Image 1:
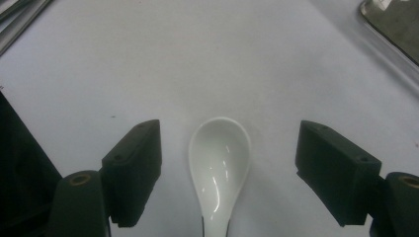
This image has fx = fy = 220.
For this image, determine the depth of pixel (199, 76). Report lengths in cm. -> 17 cm
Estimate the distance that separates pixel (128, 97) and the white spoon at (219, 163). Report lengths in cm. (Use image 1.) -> 9 cm
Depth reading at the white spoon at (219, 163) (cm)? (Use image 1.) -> 16 cm
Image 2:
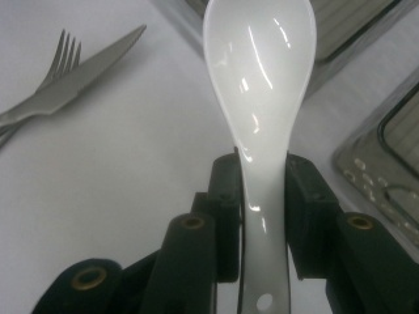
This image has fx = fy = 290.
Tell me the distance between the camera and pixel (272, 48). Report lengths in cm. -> 8 cm
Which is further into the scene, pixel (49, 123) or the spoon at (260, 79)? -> Pixel (49, 123)
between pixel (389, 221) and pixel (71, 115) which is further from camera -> Pixel (71, 115)
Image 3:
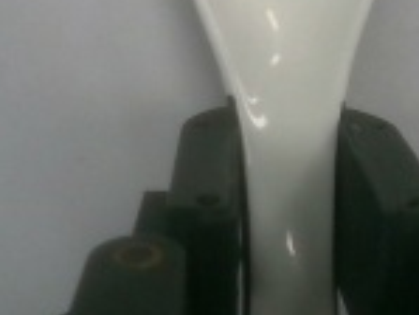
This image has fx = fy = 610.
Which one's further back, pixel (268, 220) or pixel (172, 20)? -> Pixel (172, 20)
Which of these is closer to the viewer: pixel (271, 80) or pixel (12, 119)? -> Pixel (271, 80)
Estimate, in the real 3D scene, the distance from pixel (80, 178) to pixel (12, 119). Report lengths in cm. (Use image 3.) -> 2 cm
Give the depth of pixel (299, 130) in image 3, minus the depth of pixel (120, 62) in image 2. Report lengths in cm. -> -15 cm
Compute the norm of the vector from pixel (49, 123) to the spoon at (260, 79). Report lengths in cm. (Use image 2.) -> 20 cm
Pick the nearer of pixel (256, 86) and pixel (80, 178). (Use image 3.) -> Pixel (256, 86)
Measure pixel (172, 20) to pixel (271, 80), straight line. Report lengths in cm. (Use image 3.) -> 4 cm
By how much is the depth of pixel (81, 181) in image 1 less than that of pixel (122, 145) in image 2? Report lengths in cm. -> 16 cm
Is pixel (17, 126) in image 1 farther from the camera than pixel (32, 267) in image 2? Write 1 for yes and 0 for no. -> 0
